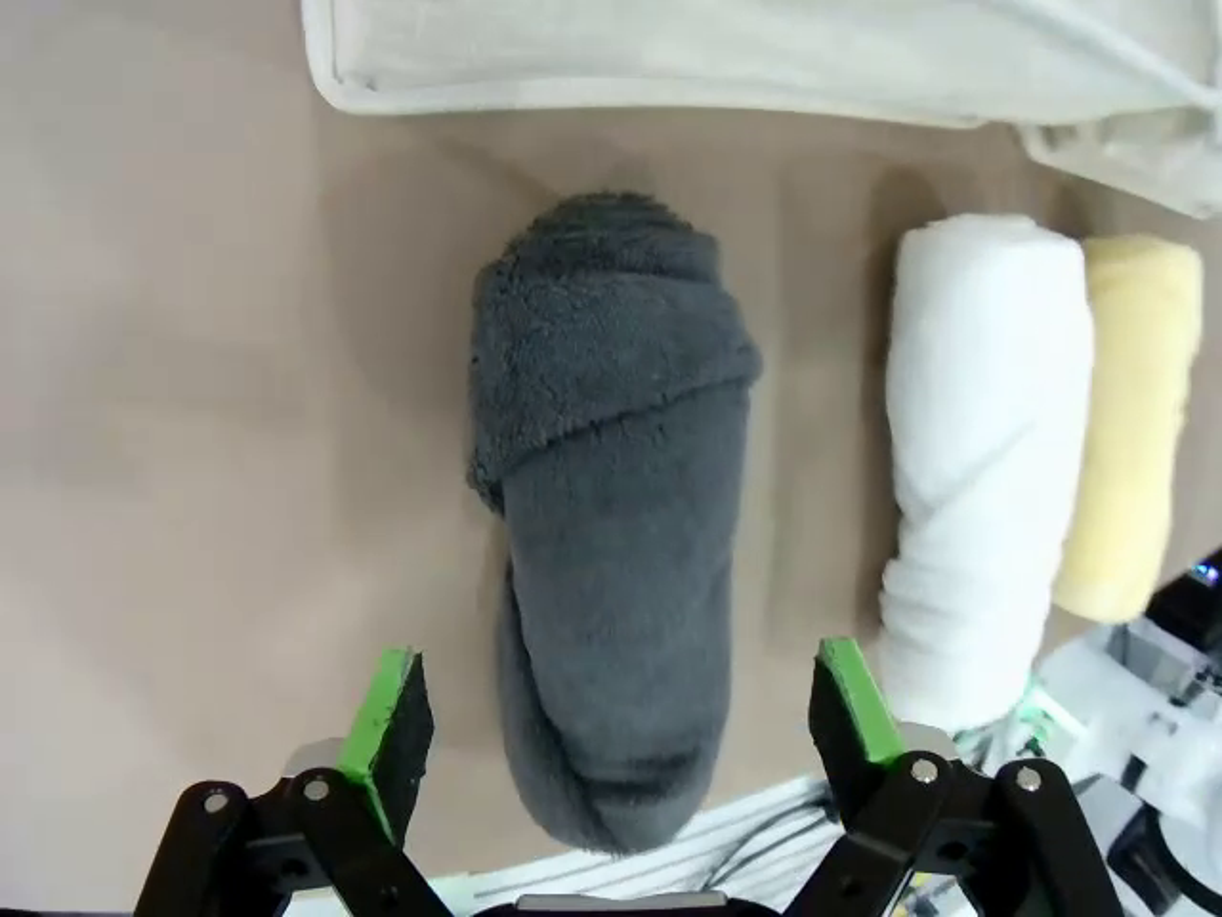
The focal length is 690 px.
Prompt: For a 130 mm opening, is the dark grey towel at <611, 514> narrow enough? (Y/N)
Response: Y

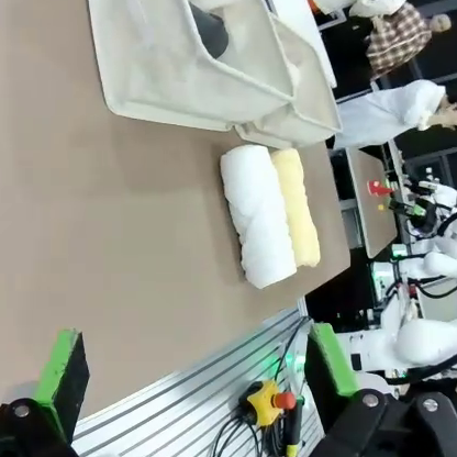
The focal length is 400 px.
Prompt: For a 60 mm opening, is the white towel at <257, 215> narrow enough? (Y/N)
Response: N

